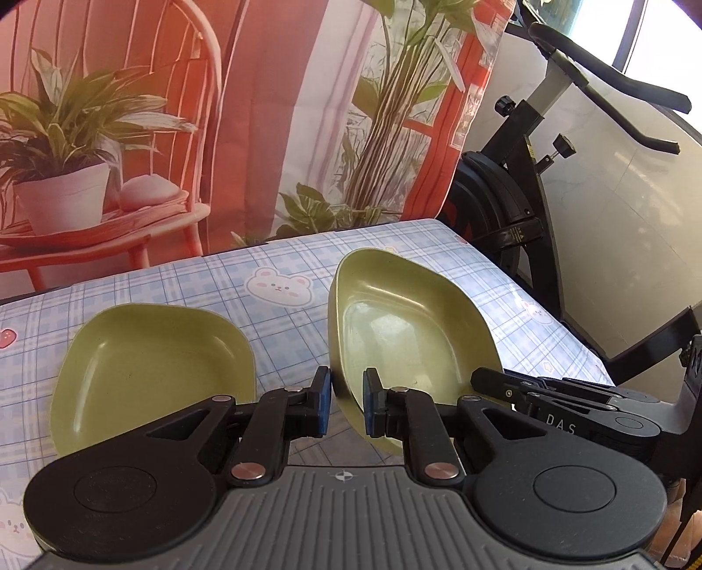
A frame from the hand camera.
Estimate how far from the lens pixel <364, 441> is. 0.228 m
please estimate depth for pixel <129, 441> 0.061 m
need distance pixel <398, 93> to pixel <129, 441> 0.560 m
What's the length of the vector from pixel <405, 72> to pixel <364, 441>? 0.517 m
Estimate depth: pixel <405, 72>. 0.432 m
Pixel <456, 128> — depth? 0.575 m
